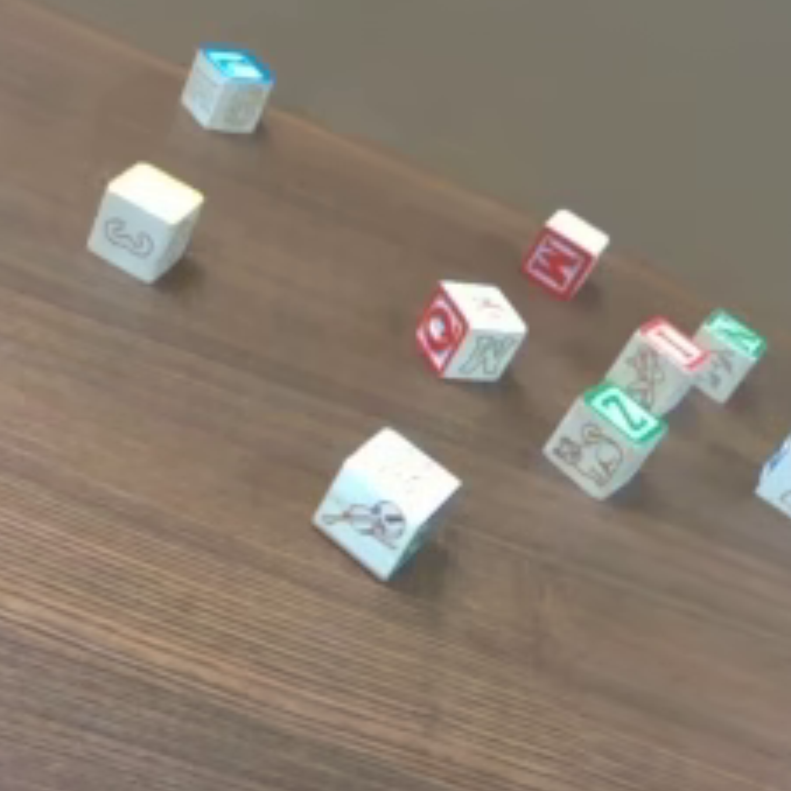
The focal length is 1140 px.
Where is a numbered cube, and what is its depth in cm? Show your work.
Position in the image: (379, 516)
Endpoints: (347, 549), (421, 456)
Span in the image = √((421 − 347)² + (549 − 456)²) = 119 px
Physical span ≈ 3.7 cm
Depth = focal length × physical span / span in the image = 1140 × 3.7 / 119 = 35.4 cm
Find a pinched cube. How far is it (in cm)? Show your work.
Position in the image: (474, 327)
Endpoints: (443, 376), (496, 289)
Span in the image = √((496 − 443)² + (376 − 289)²) = 102 px
Physical span ≈ 4.2 cm
Depth = focal length × physical span / span in the image = 1140 × 4.2 / 102 = 46.9 cm
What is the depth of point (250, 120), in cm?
56.9
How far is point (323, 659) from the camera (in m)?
0.32
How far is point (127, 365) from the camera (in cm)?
38.7
